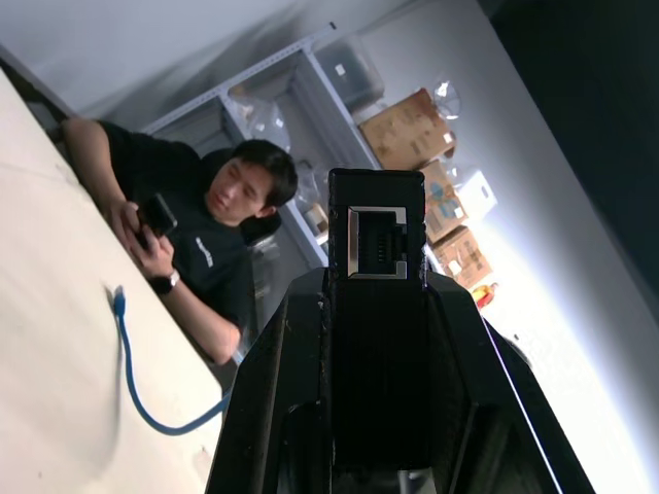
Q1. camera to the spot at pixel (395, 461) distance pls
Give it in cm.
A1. 7.4 cm

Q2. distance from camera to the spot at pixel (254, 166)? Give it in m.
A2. 1.077 m

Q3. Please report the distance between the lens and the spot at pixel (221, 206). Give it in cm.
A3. 110.2 cm

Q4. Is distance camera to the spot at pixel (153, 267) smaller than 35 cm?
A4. no

